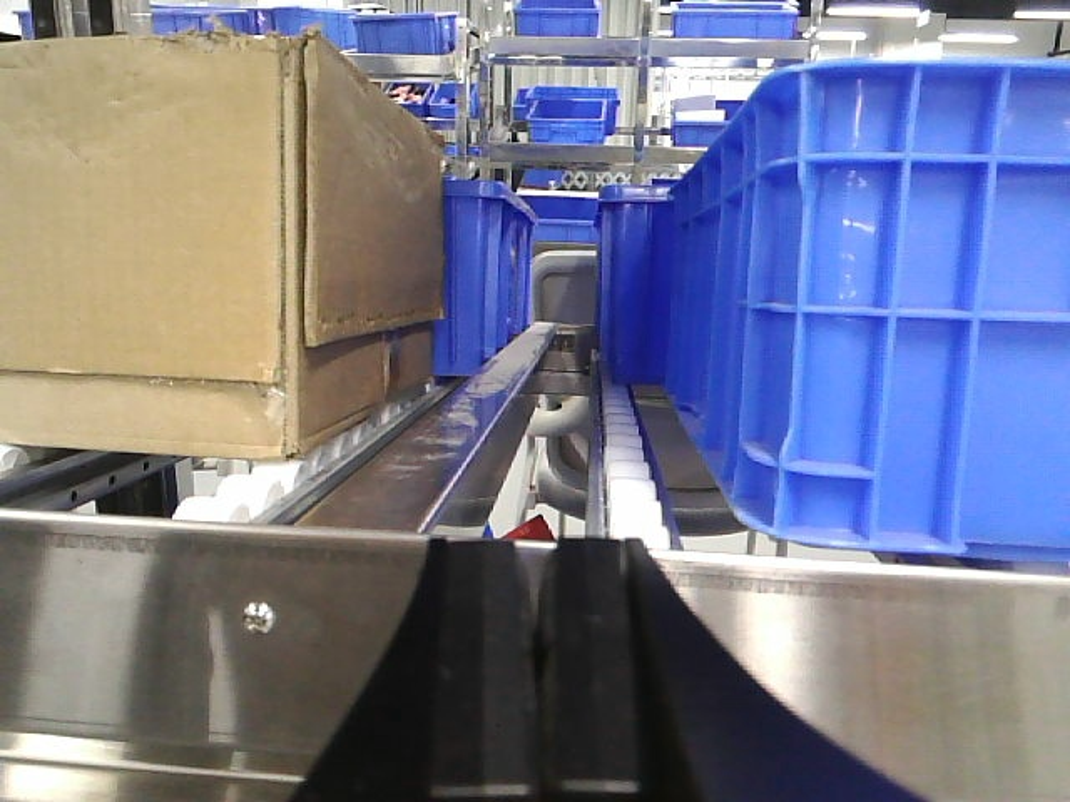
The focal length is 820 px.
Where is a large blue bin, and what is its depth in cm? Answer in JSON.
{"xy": [886, 303], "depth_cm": 27.8}
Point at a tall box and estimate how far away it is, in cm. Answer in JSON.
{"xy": [149, 201], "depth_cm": 38.3}
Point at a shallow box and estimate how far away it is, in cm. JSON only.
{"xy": [149, 413], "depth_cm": 39.7}
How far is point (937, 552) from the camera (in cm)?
27.9
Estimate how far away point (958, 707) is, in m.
0.219
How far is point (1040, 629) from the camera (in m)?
0.220
